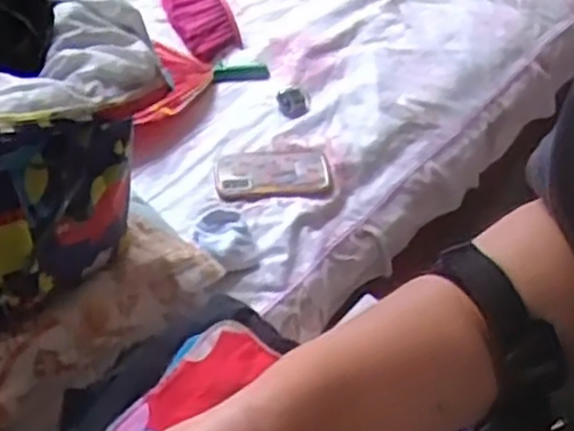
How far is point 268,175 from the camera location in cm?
120.1

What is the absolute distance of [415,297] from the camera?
1.317 feet

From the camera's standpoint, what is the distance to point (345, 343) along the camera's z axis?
1.248ft

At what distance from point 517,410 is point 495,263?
0.07 metres

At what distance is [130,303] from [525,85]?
0.92 metres

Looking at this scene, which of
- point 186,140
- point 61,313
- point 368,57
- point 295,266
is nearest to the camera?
point 61,313

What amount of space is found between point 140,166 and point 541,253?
0.85 meters

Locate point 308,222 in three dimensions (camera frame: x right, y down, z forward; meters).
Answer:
(0.030, 0.010, 1.141)

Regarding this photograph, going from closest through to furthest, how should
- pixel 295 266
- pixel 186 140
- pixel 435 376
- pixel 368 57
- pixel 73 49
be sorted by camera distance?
pixel 435 376 → pixel 73 49 → pixel 295 266 → pixel 186 140 → pixel 368 57

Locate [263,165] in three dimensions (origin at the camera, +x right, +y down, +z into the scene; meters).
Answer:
(-0.035, -0.076, 1.210)

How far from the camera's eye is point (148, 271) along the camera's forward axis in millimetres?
878

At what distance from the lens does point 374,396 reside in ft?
1.20

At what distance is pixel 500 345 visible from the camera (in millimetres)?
384

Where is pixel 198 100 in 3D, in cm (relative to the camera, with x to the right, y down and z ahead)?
(-14.6, -19.0, 131.6)

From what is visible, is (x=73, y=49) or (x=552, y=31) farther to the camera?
(x=552, y=31)

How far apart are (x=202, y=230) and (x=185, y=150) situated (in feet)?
0.67

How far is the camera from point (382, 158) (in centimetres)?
127.4

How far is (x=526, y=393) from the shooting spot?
1.284 feet

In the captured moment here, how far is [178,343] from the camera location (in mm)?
632

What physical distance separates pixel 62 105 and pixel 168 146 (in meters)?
0.54

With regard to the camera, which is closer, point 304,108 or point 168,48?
point 304,108

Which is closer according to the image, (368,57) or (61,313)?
(61,313)

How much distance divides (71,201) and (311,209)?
479 mm
